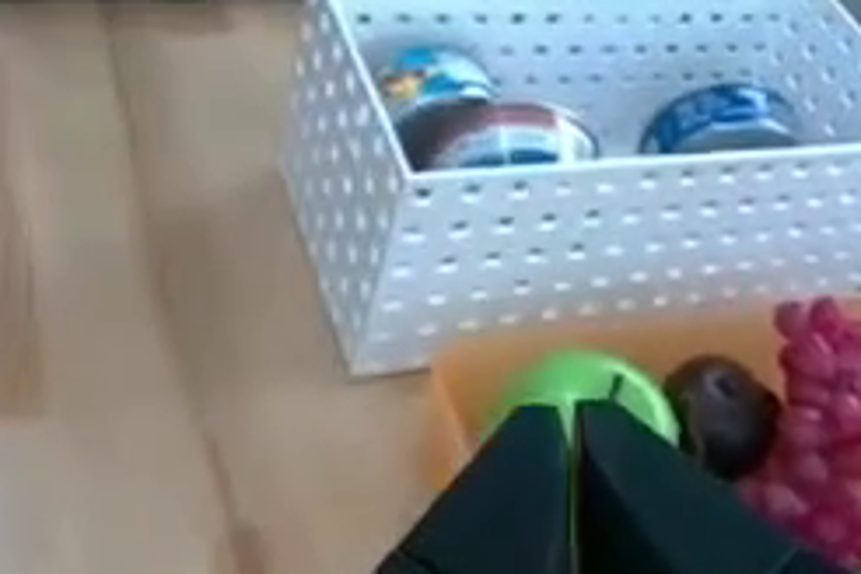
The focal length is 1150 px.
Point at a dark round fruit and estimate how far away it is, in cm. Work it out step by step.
Position in the image: (722, 404)
Endpoints: (676, 370), (765, 459)
Span in the image = √((765 − 676)² + (459 − 370)²) = 126 px
Real span ≈ 5.2 cm
Depth = focal length × real span ÷ span in the image = 1150 × 5.2 ÷ 126 = 47.5 cm
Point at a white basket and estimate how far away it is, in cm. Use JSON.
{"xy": [453, 250], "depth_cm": 45.9}
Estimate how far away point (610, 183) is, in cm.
46.5
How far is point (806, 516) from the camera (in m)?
0.449
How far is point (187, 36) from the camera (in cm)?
64.4
